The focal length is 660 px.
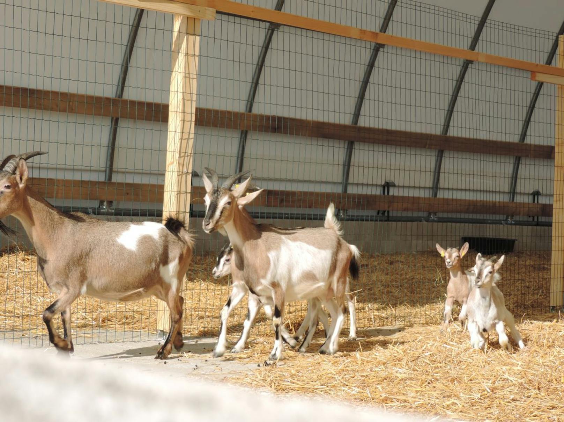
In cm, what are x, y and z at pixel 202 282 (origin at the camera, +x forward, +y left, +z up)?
(938, 113, -101)

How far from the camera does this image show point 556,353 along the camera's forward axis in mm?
6164

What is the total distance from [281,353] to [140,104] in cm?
542

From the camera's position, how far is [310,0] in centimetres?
1009

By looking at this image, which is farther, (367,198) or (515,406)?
(367,198)

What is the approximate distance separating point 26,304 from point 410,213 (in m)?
7.72

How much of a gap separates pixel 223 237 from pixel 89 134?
2862 millimetres

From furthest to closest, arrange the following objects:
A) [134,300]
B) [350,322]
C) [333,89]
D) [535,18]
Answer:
[535,18], [333,89], [350,322], [134,300]

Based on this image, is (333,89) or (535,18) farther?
(535,18)

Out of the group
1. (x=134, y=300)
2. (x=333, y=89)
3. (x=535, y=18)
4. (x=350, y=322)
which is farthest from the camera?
(x=535, y=18)

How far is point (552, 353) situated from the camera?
618 cm

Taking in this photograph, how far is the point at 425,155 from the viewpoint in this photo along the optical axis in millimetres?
12914

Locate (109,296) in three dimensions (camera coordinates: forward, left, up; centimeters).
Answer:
(584, 153, -75)

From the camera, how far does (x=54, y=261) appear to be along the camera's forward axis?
559 centimetres

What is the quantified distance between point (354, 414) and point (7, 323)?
22.7 ft

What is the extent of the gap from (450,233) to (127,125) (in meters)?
6.85

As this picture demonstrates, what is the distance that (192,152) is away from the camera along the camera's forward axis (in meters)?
6.70

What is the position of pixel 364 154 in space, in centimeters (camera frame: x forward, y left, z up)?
(1170, -146, 99)

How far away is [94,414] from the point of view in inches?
35.5

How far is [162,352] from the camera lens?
5.91 m

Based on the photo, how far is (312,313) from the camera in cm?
693

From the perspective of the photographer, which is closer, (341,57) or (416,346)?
(416,346)

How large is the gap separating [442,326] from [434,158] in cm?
603
